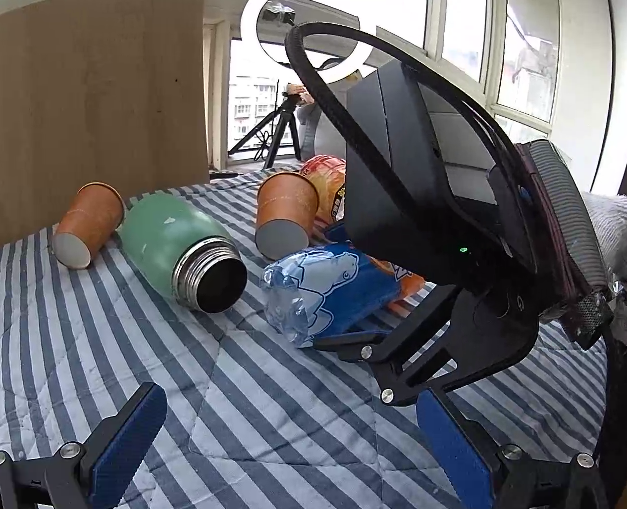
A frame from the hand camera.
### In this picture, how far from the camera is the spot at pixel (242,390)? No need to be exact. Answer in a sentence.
The distance from the camera to the spot at pixel (242,390) is 171 mm.

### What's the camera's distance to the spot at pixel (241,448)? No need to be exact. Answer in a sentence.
In camera coordinates, the spot at pixel (241,448) has a depth of 136 mm.

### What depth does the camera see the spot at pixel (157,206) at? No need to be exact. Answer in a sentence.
Looking through the camera, the spot at pixel (157,206) is about 235 mm away.

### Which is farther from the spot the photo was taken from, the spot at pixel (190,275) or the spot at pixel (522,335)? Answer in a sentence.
Of the spot at pixel (190,275) and the spot at pixel (522,335), the one sitting further away is the spot at pixel (190,275).

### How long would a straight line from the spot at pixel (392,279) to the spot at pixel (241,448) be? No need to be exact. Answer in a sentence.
The distance separating the spot at pixel (392,279) and the spot at pixel (241,448) is roughly 153 mm.

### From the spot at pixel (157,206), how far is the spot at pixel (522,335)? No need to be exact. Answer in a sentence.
A string stretched from the spot at pixel (157,206) to the spot at pixel (522,335) would measure 266 mm.

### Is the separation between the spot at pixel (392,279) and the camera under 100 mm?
no

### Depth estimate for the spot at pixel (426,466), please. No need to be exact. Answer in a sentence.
From the lens, the spot at pixel (426,466) is about 135 mm away.

